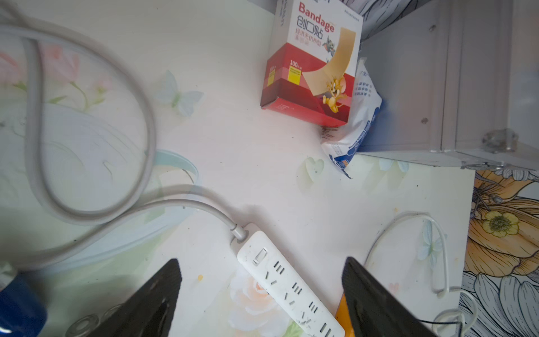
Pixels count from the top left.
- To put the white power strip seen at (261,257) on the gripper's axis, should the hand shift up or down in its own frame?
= down
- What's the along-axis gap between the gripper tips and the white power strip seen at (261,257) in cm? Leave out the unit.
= 8.7
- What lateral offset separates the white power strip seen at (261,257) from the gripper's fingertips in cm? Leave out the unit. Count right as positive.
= -0.3
